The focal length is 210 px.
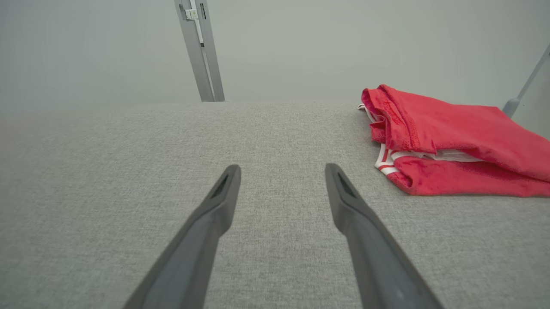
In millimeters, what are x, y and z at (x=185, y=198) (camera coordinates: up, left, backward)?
(-39, 77, -183)

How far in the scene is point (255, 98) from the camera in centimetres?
67.1

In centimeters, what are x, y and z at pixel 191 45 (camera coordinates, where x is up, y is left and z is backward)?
(30.2, 23.0, -58.5)

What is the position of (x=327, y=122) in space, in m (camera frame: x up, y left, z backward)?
(0.041, -0.071, -0.286)

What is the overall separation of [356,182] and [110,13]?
731 mm

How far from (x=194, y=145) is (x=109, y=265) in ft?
0.449

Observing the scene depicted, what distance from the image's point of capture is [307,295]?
12.7 centimetres

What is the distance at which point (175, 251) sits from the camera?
62 millimetres

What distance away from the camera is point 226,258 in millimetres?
144

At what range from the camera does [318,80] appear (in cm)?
63.4

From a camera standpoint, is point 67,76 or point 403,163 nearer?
point 403,163

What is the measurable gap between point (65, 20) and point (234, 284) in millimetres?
820

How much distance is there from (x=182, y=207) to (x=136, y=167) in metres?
0.083

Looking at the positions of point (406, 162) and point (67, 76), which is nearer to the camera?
point (406, 162)

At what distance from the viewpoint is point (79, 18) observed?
0.544m

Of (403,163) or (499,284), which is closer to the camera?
(499,284)

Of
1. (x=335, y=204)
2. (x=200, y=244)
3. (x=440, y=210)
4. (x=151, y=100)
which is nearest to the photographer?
(x=200, y=244)

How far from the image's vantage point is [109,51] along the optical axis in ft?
1.954

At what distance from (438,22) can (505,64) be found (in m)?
0.272

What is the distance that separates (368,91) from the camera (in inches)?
10.43

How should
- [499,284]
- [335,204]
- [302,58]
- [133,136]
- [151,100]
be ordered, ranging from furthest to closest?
[151,100] → [302,58] → [133,136] → [499,284] → [335,204]

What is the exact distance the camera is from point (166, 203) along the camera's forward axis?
180 mm

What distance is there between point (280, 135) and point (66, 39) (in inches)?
29.34
